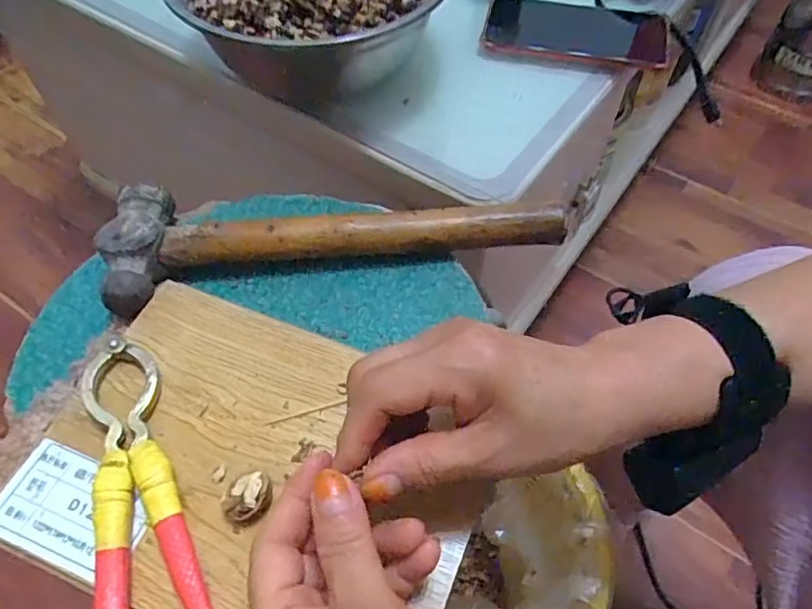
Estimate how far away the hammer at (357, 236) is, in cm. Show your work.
Edge pixels: (100, 292), (565, 210)
True size parallel to the image plane ≈ 31.3 cm
Size in the image = √((565 − 100)² + (292 − 210)²) = 472 px
Focal length ≈ 570 px
Distance = focal length × true size ÷ size in the image = 570 × 31.3 ÷ 472 = 37.8 cm
